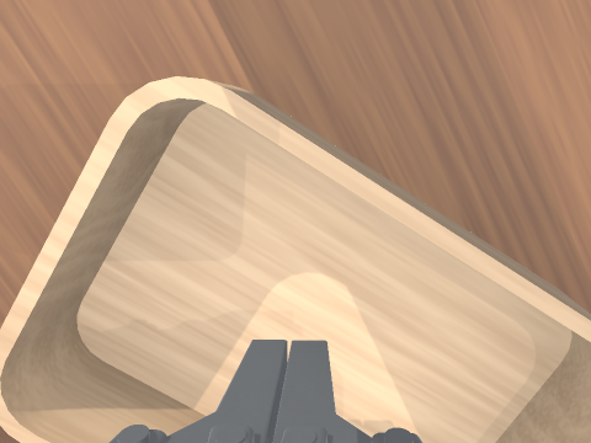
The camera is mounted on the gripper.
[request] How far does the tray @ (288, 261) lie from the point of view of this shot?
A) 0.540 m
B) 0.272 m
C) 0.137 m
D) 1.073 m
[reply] C)
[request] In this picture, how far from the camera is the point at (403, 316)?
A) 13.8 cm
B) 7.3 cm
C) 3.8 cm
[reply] A)
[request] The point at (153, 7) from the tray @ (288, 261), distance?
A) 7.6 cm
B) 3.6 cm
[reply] A)
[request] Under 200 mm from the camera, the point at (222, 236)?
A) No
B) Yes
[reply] B)
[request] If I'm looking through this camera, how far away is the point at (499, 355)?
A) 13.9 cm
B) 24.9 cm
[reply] A)
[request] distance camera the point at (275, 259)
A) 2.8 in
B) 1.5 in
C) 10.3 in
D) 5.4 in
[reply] D)
